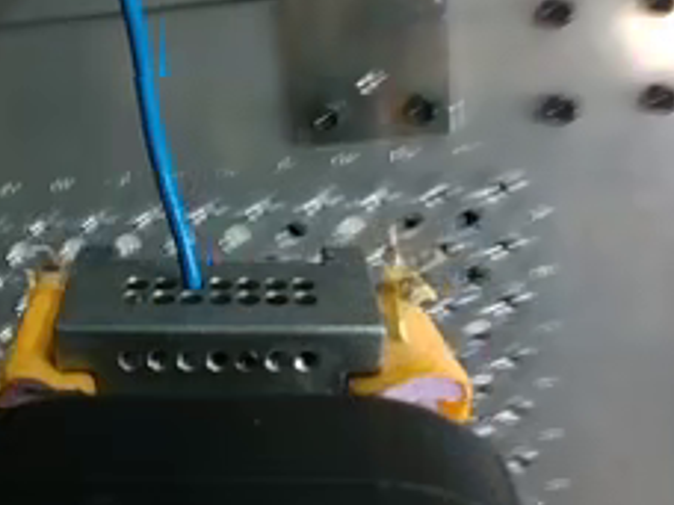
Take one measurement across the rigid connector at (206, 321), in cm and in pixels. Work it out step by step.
Real span ≈ 4.3 cm
Edge pixels: (57, 321), (382, 321)
Span in pixels = 382 - 57 = 325 px
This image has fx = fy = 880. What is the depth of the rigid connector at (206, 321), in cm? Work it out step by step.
Depth = focal length * real span / span in pixels = 880 * 4.3 / 325 = 11.6 cm
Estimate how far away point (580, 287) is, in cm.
30.0
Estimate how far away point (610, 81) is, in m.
0.282
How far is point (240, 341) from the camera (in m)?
0.116
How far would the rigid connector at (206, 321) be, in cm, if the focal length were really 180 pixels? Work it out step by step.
Depth = focal length * real span / span in pixels = 180 * 4.3 / 325 = 2.4 cm
